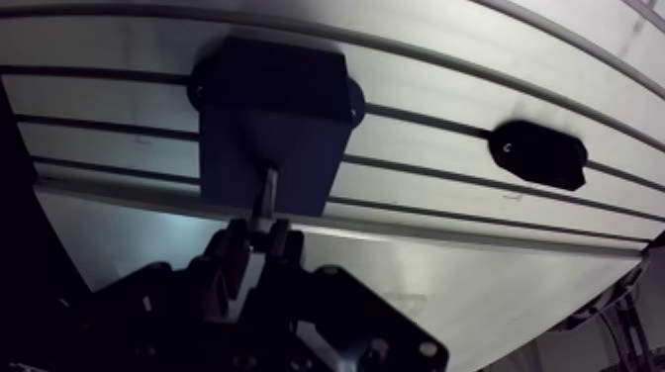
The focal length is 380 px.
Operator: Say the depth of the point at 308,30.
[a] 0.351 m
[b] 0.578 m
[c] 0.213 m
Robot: [c] 0.213 m
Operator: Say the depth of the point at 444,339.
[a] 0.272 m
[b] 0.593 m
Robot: [b] 0.593 m
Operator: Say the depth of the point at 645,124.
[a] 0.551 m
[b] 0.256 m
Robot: [b] 0.256 m
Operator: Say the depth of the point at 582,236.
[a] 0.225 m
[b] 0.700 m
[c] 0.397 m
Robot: [c] 0.397 m
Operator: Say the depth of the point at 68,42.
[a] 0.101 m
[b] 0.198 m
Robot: [b] 0.198 m
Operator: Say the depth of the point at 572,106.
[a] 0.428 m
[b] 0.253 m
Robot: [b] 0.253 m
